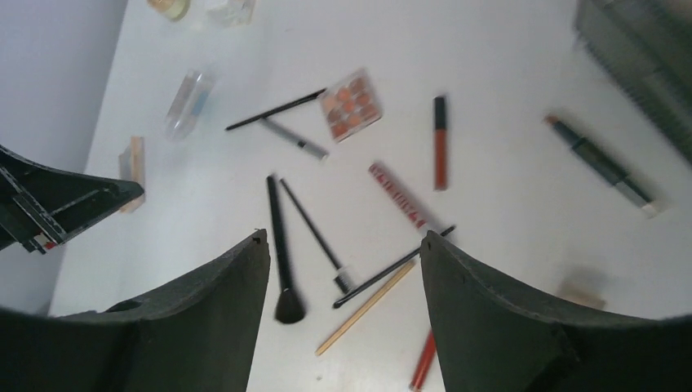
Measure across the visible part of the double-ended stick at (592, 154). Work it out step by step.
True size ≈ 11.7 cm
Opposite edges: (549, 116), (654, 210)
Size in the image = √((654 - 549)² + (210 - 116)²) = 141 px
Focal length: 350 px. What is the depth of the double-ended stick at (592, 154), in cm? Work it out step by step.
Depth = focal length × true size / size in the image = 350 × 11.7 / 141 = 29.0 cm
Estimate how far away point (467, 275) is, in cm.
9.5
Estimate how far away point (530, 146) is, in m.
0.342
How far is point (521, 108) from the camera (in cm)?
35.2
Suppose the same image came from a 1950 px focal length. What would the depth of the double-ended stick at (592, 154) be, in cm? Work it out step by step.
Depth = focal length × true size / size in the image = 1950 × 11.7 / 141 = 161.8 cm
